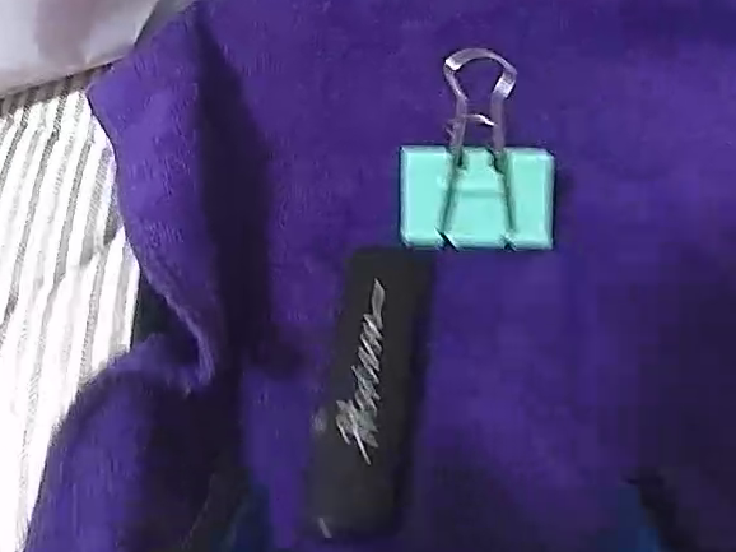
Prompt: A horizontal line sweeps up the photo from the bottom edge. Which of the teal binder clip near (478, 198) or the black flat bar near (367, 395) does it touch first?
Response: The black flat bar.

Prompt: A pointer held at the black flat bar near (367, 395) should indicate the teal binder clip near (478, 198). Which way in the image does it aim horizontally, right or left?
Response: Right.

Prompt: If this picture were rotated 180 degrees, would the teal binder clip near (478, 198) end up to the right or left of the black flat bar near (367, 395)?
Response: Left.

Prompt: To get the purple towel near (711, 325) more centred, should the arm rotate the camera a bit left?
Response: No.

